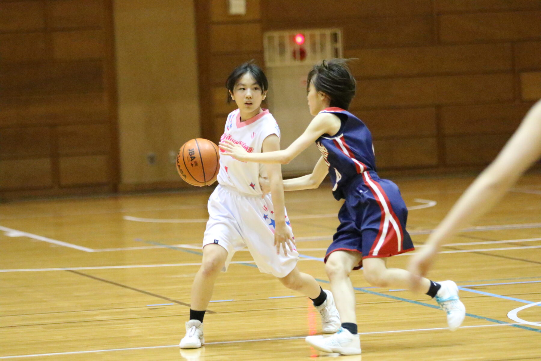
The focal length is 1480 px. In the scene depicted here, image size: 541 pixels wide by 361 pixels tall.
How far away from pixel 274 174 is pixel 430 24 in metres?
17.6

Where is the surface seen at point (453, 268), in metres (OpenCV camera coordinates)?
(1.18, 0.57, 9.52)

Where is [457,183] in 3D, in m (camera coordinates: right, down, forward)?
(2.66, 0.04, 20.97)

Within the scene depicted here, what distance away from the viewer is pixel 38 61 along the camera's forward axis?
2230cm

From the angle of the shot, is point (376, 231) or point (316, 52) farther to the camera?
point (316, 52)

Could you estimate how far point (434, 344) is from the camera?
607 centimetres

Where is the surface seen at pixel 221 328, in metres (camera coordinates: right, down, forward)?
(-0.23, 0.70, 7.02)

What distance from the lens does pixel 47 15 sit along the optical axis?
22297 mm

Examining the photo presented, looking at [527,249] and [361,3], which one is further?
[361,3]

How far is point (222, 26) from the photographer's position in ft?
74.4

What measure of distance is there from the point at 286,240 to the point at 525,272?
2.97 m

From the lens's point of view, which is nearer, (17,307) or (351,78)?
(351,78)

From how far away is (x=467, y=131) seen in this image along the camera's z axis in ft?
78.7

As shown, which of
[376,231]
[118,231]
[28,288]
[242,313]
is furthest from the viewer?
[118,231]

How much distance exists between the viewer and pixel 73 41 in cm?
2244

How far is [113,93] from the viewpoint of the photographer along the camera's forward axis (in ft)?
74.6

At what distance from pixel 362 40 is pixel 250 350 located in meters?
17.5

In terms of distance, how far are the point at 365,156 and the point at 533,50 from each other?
722 inches

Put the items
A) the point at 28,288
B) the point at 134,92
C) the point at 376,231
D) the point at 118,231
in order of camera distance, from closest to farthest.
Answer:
the point at 376,231 < the point at 28,288 < the point at 118,231 < the point at 134,92

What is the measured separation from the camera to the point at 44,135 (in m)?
22.5

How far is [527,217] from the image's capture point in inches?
553

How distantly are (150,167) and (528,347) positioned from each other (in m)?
17.6

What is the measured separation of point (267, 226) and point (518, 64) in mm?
17977
